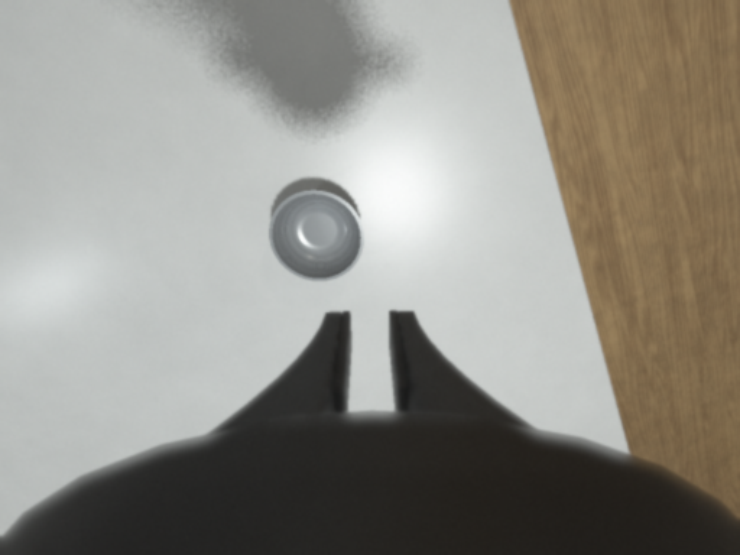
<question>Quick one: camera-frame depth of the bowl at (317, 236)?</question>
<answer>About 13.0 inches from the camera.</answer>
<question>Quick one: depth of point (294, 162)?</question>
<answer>The camera is 12.0 inches from point (294, 162).</answer>
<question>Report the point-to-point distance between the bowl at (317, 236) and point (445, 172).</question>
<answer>Estimated: 5.2 inches.</answer>
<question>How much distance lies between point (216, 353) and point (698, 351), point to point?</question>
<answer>60.5 inches or so.</answer>
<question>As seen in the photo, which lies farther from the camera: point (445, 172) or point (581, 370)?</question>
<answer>Point (581, 370) lies farther out.</answer>
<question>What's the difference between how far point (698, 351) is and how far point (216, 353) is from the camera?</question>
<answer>Depth difference is 31.6 inches.</answer>
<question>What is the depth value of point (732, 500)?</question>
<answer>Close to 60.4 inches.</answer>
